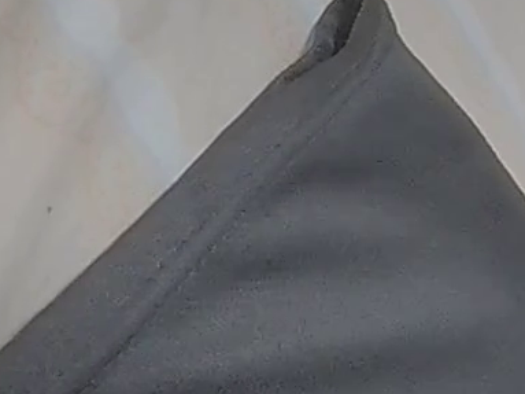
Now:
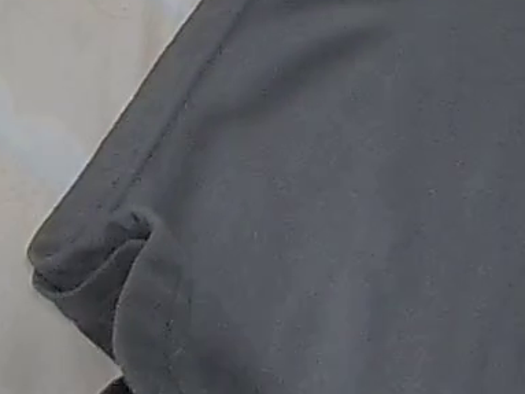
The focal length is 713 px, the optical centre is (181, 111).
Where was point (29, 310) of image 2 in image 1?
out of view
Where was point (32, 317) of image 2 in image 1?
out of view
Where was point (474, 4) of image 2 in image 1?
out of view
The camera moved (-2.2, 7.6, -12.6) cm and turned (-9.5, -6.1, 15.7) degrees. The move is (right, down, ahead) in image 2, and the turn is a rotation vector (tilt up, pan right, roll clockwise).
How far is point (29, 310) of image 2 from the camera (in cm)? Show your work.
In image 1: out of view, so can't triangulate
Depth ≈ 20.3 cm
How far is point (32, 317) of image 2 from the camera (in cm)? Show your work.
In image 1: out of view, so can't triangulate
Depth ≈ 20.3 cm
